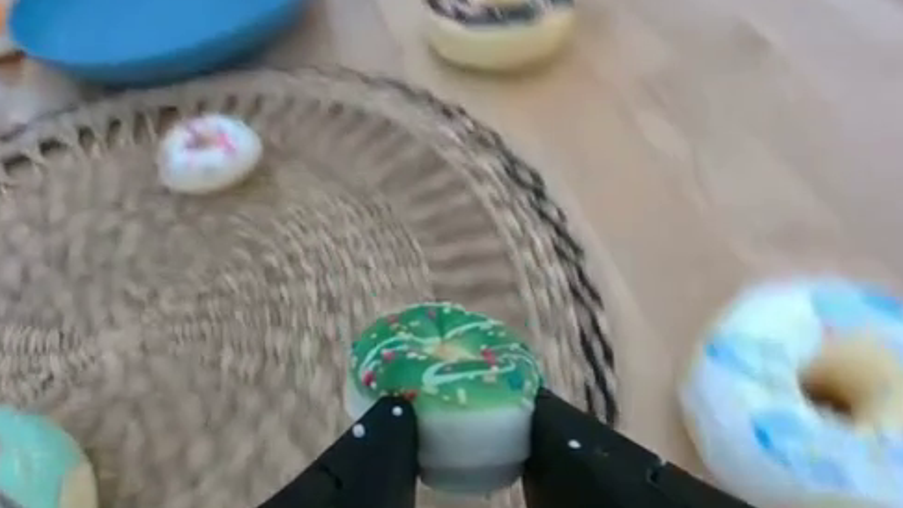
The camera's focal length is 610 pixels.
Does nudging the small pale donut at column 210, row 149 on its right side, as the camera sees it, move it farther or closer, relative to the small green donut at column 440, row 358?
farther
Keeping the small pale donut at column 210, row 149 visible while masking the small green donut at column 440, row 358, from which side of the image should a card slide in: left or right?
right
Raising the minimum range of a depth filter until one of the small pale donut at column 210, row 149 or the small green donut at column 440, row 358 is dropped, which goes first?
the small green donut
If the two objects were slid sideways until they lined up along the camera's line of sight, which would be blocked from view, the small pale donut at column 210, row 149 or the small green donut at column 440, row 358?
the small pale donut
